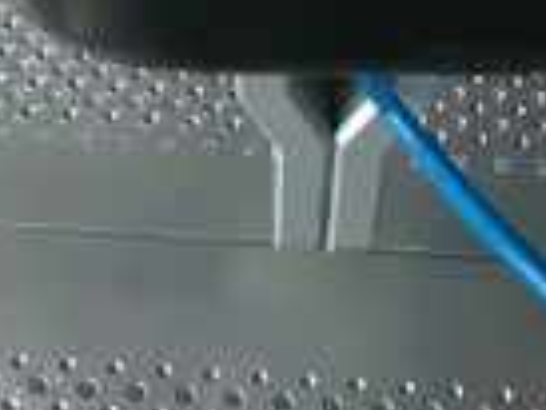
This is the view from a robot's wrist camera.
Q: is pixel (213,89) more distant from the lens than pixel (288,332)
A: Yes
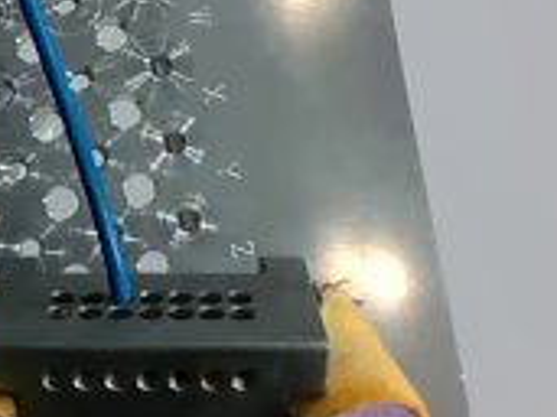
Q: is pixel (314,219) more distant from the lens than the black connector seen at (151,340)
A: Yes
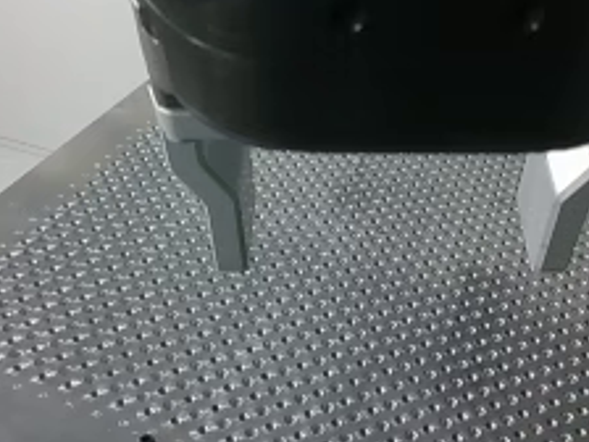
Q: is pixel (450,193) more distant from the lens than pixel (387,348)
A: Yes
